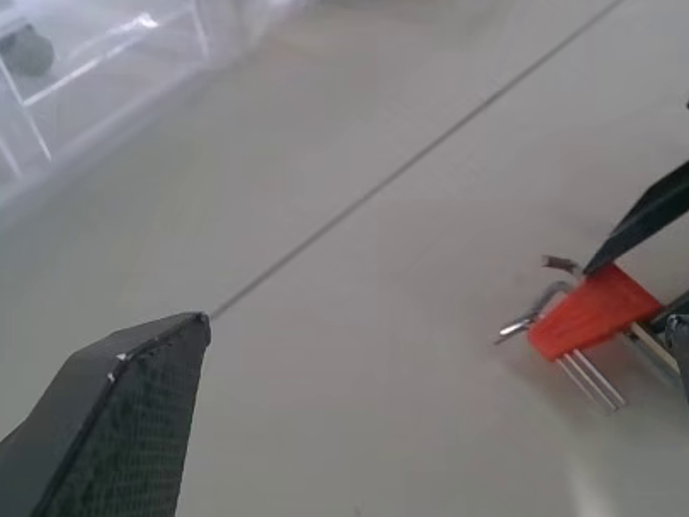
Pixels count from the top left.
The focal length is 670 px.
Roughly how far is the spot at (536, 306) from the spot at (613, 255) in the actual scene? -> The distance is about 3.8 cm.
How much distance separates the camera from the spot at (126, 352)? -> That's 7.7 cm.
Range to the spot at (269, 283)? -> 30.4 cm, roughly.
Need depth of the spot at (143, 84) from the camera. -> I'd say 43.0 cm.
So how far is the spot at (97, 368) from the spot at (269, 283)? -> Approximately 22.9 cm.
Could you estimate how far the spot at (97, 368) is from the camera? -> It's roughly 7.5 cm from the lens.
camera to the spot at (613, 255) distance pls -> 24.7 cm.
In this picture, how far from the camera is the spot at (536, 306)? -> Roughly 26.9 cm from the viewpoint.
